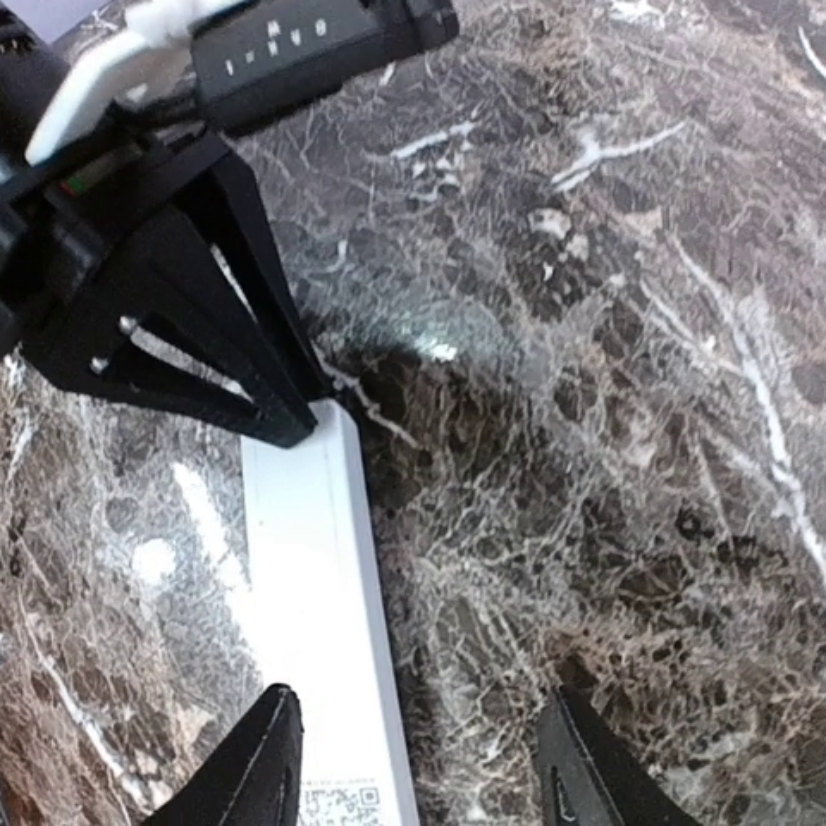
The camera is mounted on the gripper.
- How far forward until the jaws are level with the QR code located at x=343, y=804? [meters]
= 0.016
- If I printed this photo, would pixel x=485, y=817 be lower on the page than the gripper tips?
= yes
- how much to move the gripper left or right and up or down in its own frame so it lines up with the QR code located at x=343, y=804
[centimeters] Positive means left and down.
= (+2.2, +7.0)
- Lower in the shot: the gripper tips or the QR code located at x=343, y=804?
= the QR code located at x=343, y=804
